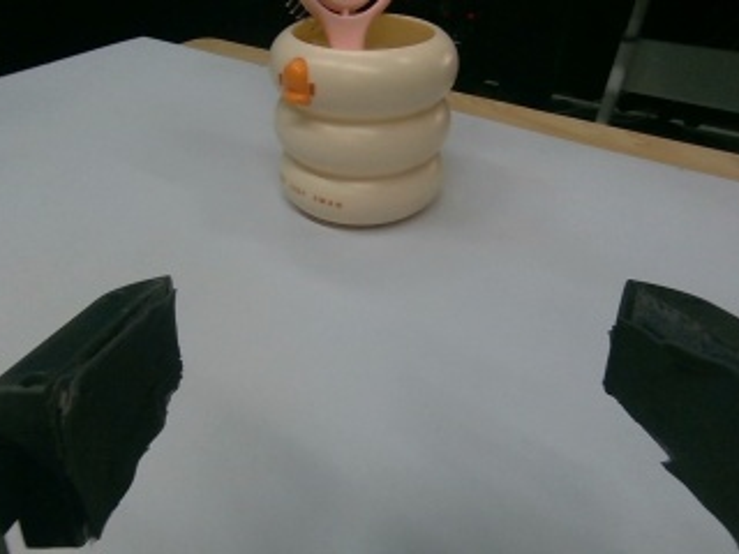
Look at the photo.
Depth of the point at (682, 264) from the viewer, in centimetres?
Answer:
27.6 cm.
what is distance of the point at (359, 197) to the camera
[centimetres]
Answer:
28.0 cm.
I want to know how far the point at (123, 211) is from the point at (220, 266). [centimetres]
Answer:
9.1 cm.
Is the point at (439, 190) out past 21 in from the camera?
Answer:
No.
